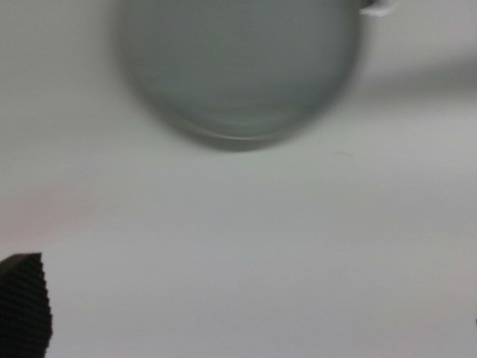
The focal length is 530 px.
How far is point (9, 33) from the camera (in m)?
0.386
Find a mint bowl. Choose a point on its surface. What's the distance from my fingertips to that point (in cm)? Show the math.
Where the fingertips would meet: pixel (270, 293), depth ≈ 11.9 cm
Mint bowl: pixel (239, 37), depth ≈ 40.7 cm
Forward = object depth - fingertip depth = 40.7 - 11.9 = 28.8 cm
Right of the fingertips ≈ -0.6 cm
Down from the fingertips ≈ -11.9 cm
Distance = sqrt(forward^2 + right^2 + down^2) = sqrt(28.8^2 + (-0.6)^2 + (-11.9)^2) = 31.2 cm
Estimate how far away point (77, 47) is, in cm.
38.9
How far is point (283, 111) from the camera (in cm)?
39.6
